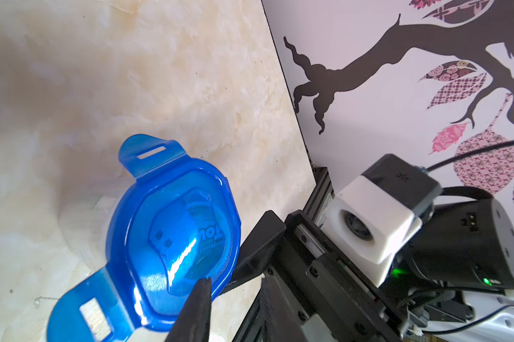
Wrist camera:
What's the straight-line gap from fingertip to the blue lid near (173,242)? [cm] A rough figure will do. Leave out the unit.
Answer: 4
